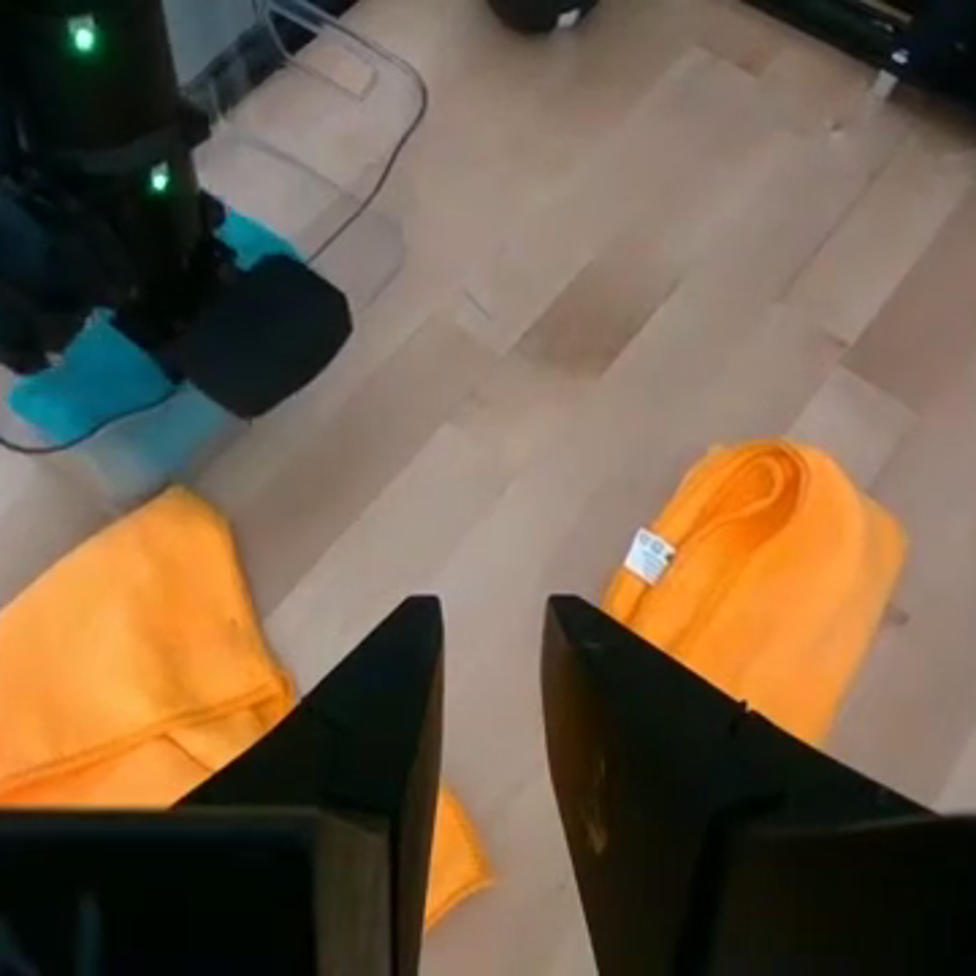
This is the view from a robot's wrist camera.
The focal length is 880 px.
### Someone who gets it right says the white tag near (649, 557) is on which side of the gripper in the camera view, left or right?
right

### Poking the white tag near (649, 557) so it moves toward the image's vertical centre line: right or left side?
right

